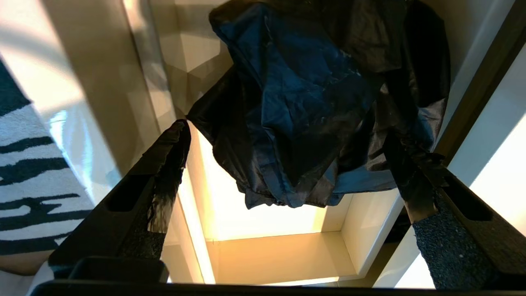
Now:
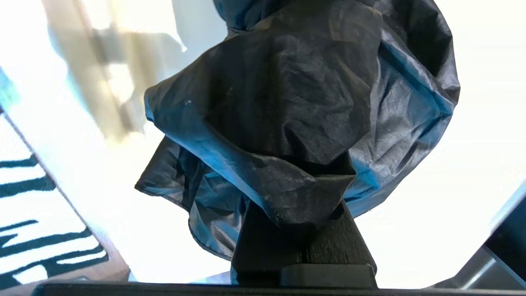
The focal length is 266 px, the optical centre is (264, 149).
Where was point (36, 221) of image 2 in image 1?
[77, 195]
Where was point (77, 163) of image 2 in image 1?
hidden
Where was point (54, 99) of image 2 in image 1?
hidden
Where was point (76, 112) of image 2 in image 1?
hidden
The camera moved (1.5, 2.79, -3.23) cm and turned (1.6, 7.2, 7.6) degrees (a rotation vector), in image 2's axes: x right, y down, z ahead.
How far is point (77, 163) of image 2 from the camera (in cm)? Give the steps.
Same point in image 1: hidden, so can't triangulate
Depth by eye ≈ 58.2 cm
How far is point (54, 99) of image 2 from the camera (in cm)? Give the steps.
Same point in image 1: hidden, so can't triangulate
Depth by eye ≈ 49.4 cm
